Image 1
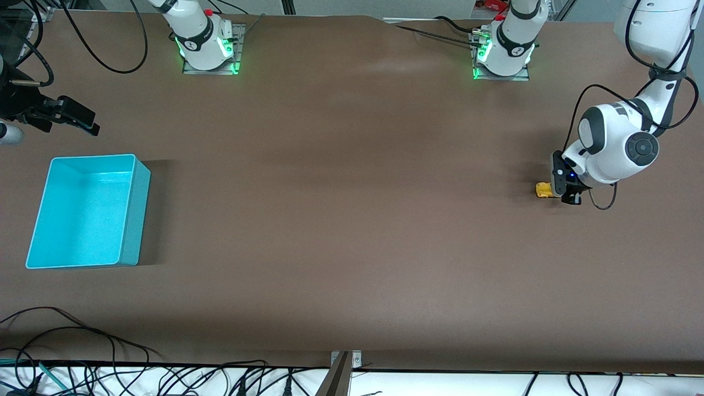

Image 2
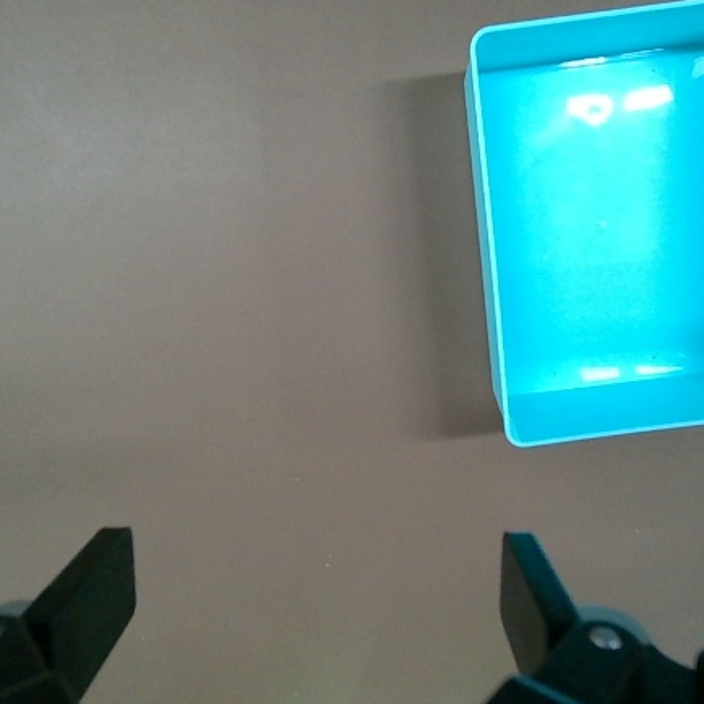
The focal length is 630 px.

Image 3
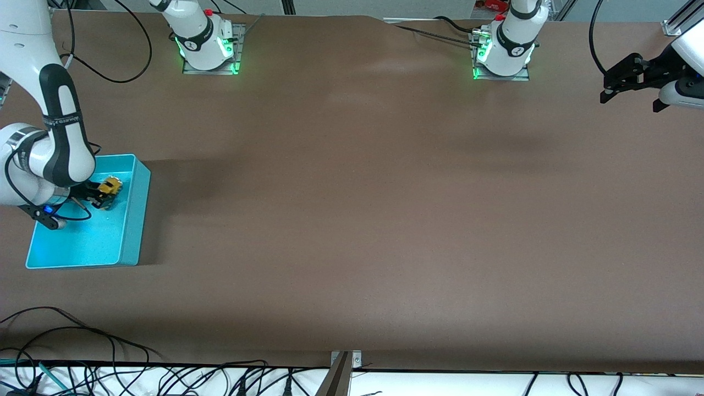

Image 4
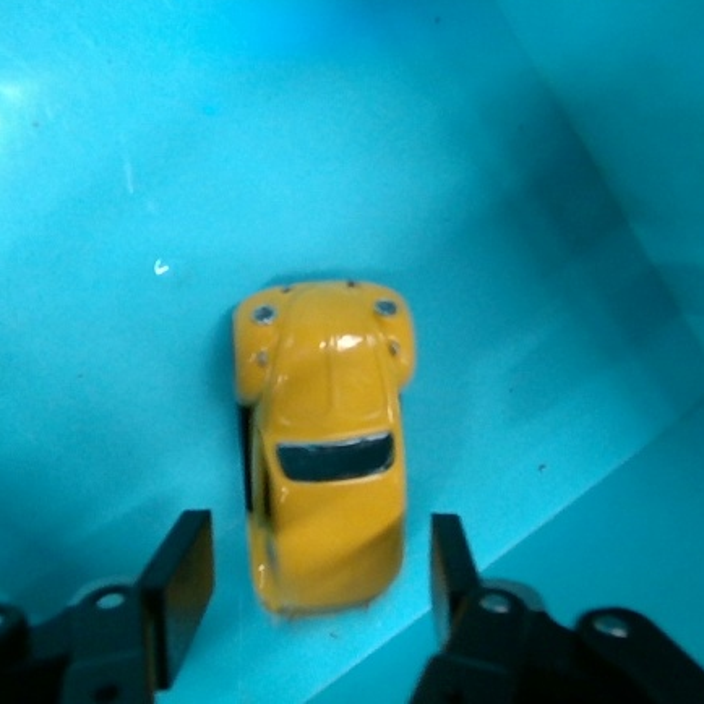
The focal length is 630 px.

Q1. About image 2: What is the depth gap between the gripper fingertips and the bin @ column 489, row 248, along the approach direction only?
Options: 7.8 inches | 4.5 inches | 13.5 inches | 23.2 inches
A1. 13.5 inches

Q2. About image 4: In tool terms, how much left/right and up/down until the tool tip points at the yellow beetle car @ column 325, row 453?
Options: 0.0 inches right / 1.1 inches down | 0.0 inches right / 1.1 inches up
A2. 0.0 inches right / 1.1 inches up

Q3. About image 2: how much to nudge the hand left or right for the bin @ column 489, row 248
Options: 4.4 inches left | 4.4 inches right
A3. 4.4 inches right

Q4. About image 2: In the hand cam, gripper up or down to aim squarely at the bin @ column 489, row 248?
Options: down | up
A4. up

